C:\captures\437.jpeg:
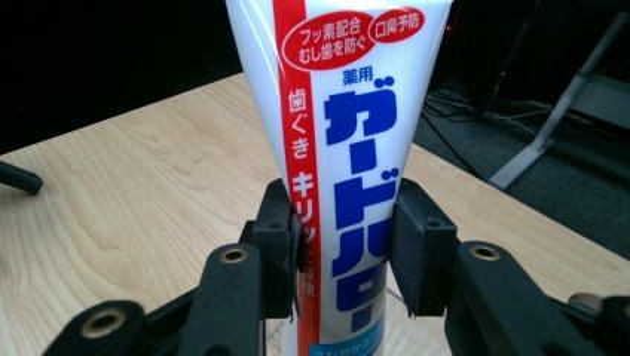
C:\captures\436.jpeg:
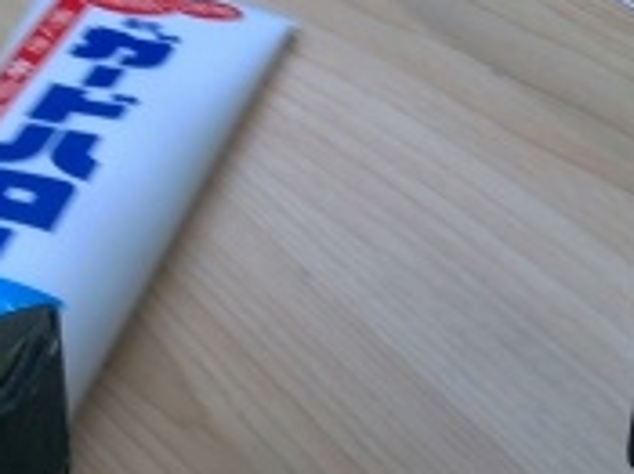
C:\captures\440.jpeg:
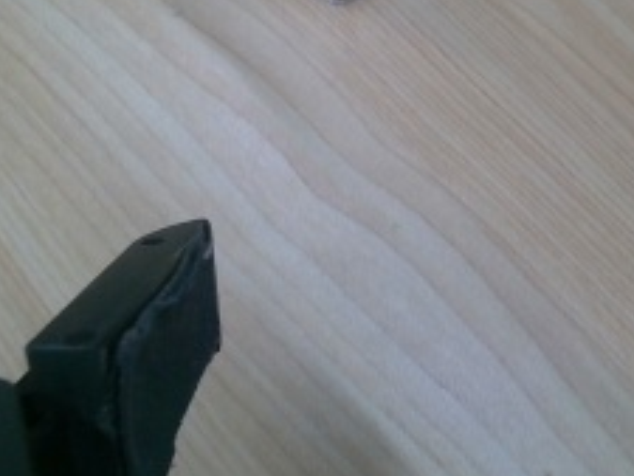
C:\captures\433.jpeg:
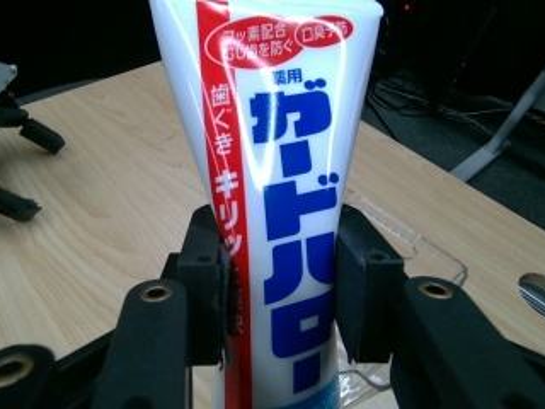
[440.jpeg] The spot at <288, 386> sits 0.15 m from the camera.
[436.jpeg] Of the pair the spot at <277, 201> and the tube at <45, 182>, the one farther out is the spot at <277, 201>.
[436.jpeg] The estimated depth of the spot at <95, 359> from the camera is 0.14 m.
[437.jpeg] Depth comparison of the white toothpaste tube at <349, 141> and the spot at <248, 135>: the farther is the spot at <248, 135>.
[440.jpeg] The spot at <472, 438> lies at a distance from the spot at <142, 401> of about 0.10 m.
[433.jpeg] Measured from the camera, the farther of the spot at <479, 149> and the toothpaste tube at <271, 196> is the spot at <479, 149>.
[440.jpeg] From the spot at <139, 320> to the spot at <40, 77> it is 0.12 m.
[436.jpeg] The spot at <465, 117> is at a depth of 0.19 m.
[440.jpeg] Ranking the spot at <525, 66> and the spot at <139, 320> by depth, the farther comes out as the spot at <525, 66>.
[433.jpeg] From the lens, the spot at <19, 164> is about 0.36 m away.
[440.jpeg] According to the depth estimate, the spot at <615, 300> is 0.18 m from the camera.
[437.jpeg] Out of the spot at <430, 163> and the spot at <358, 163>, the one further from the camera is the spot at <430, 163>.
